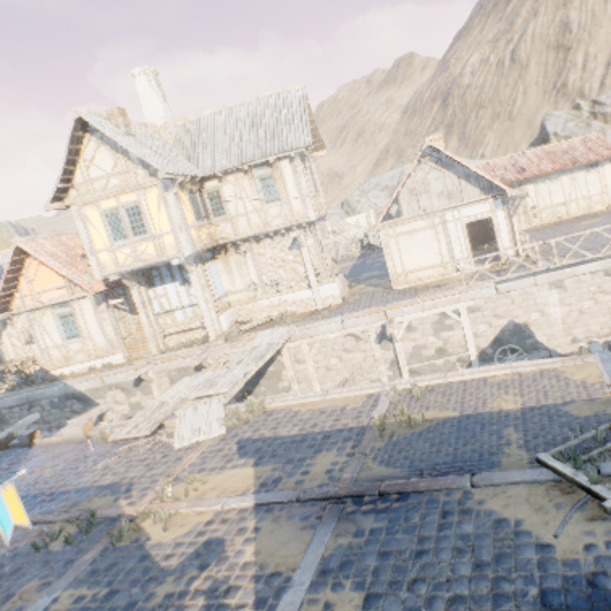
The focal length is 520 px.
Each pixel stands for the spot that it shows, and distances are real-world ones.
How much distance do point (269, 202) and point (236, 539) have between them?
55.1ft

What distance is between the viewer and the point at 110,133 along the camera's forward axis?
768 inches

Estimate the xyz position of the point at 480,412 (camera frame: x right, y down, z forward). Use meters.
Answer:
(3.40, 2.05, 9.70)

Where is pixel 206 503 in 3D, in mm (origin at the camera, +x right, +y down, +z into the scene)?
(-1680, 3449, 9501)

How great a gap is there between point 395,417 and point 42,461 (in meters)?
9.61

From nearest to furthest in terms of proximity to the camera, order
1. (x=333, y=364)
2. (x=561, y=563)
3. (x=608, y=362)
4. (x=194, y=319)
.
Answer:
(x=561, y=563) < (x=608, y=362) < (x=333, y=364) < (x=194, y=319)

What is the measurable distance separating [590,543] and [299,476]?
16.5 ft

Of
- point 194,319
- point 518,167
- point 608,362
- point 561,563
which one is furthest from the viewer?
point 518,167

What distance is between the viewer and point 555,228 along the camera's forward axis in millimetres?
27274

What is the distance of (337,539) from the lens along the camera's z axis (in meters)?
7.44

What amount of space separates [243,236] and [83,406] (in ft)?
32.3

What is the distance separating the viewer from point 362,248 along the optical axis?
134ft

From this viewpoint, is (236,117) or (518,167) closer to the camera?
(236,117)

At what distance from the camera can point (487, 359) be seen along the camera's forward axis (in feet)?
64.3

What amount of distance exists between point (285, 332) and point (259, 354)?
8.29 ft

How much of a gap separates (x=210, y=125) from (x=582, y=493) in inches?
867

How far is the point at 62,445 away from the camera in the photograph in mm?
15396

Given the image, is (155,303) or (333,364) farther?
(155,303)

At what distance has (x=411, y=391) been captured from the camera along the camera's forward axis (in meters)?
11.5

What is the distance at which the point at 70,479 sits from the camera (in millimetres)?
12744

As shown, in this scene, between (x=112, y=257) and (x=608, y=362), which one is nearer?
(x=608, y=362)

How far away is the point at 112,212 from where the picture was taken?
21.1 meters

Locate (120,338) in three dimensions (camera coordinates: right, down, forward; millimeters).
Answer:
(-8255, 1438, 24809)
